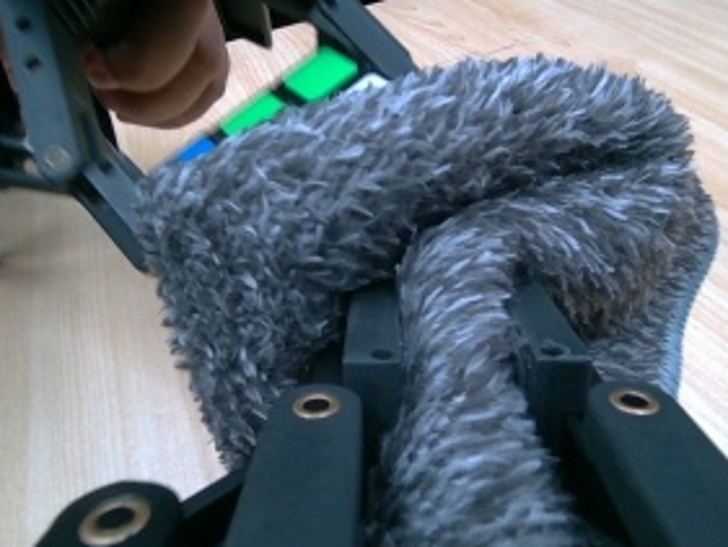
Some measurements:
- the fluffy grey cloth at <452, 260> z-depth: 9.0 cm
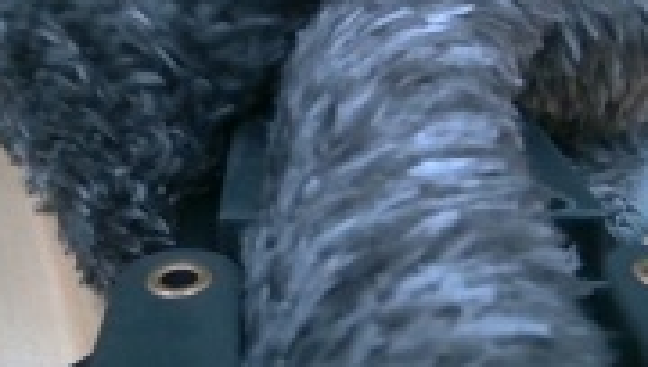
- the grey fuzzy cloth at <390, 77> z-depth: 8.0 cm
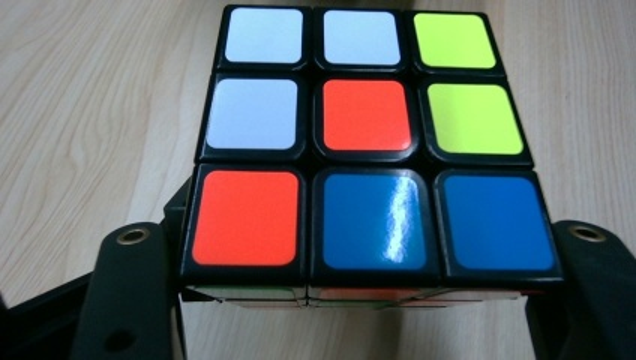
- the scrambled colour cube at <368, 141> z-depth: 7.0 cm
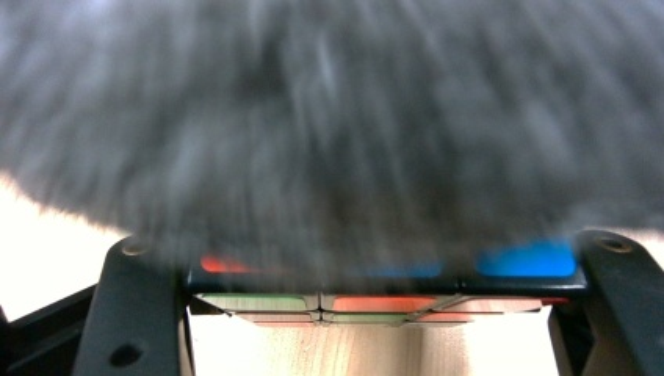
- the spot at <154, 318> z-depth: 6.1 cm
